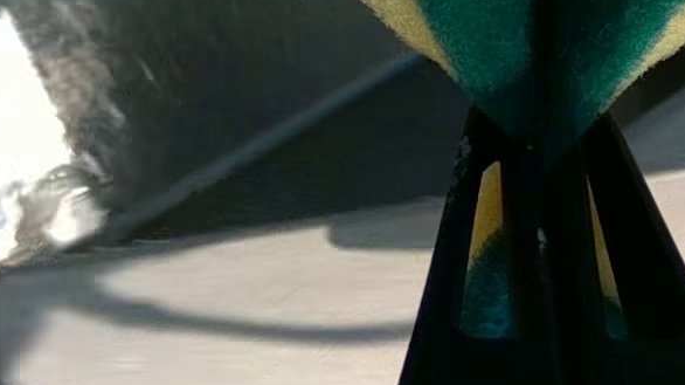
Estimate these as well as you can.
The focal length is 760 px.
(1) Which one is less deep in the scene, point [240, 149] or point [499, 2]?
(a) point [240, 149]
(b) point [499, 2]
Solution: b
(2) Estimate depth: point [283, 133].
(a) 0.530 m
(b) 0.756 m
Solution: a
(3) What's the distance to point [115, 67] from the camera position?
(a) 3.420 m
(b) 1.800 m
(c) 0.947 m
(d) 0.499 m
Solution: d
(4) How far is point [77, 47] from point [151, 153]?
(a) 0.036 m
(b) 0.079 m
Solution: b
